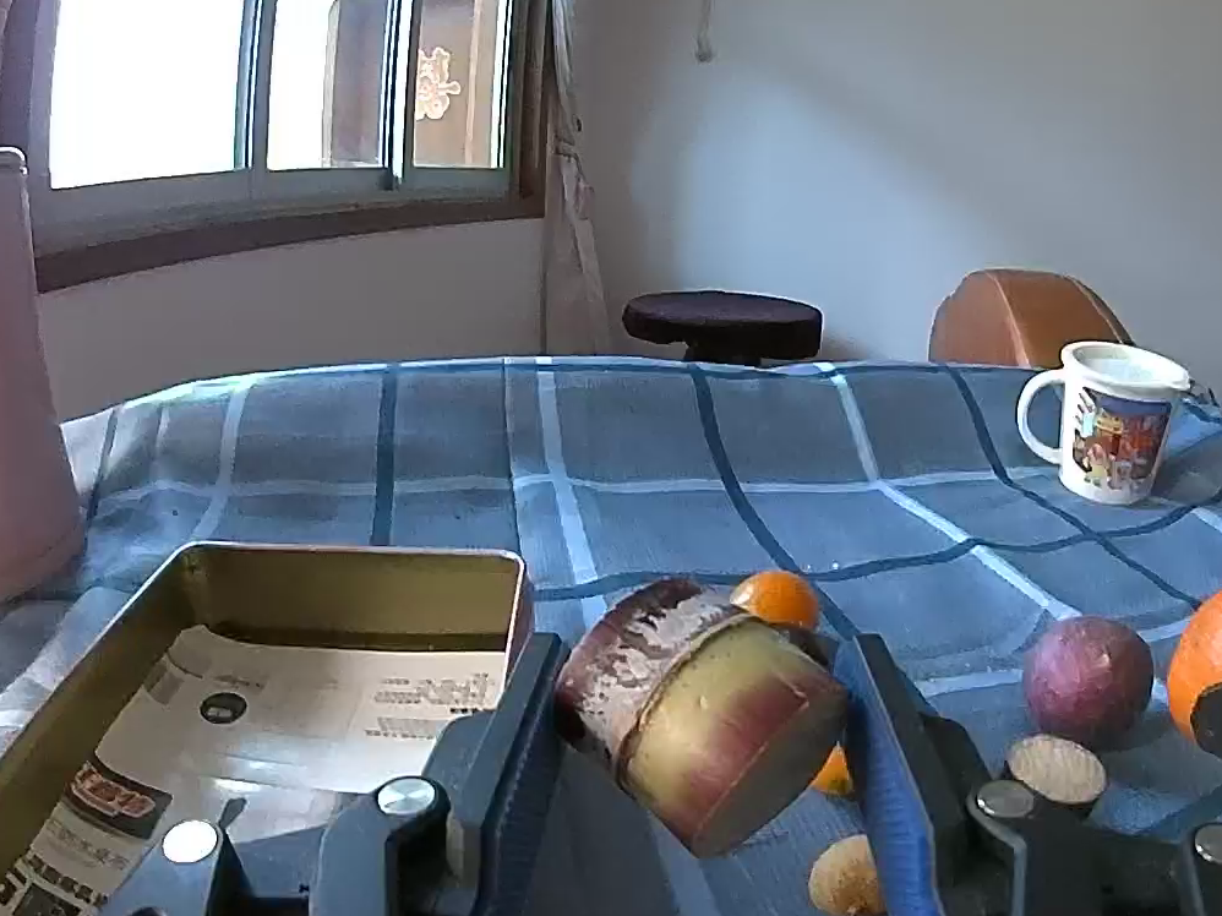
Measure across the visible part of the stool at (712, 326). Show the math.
Physical size ~ 59.6 cm
Edges: (623, 320), (821, 334)
Size in the image = sqrt((821 - 623)**2 + (334 - 320)**2) = 198 px
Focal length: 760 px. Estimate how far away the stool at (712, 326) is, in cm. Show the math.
Distance = focal length * physical size / size in the image = 760 * 59.6 / 198 = 228.8 cm
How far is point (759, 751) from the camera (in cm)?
8.9
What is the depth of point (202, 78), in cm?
109.6
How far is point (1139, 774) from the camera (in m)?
0.223
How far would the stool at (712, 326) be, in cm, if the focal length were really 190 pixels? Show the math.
Distance = focal length * physical size / size in the image = 190 * 59.6 / 198 = 57.2 cm
